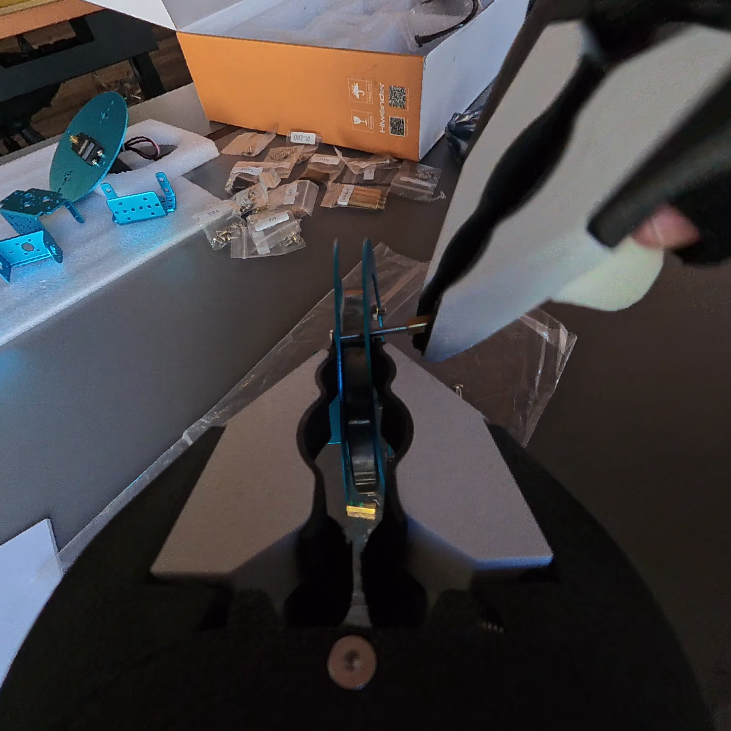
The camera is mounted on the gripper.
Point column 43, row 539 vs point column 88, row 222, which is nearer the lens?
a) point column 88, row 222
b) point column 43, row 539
b
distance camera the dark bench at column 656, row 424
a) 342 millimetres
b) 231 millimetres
b
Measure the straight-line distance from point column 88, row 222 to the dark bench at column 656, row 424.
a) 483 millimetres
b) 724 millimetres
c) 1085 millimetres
a
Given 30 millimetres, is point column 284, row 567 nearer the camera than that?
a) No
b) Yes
a
